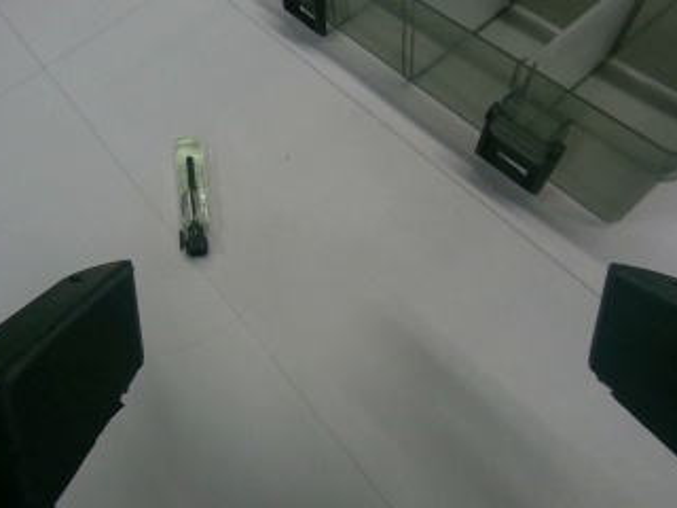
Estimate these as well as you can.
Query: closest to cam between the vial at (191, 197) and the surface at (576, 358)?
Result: The closer one is the surface at (576, 358).
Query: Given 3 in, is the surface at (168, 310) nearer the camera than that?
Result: Nope.
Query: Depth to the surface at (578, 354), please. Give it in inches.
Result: The surface at (578, 354) sits about 5.6 in away.
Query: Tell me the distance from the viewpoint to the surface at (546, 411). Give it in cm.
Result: That's 13.8 cm.
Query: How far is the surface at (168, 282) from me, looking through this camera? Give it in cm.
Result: I'd estimate 16.7 cm.
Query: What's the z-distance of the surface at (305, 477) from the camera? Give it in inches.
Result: Roughly 5.4 in.
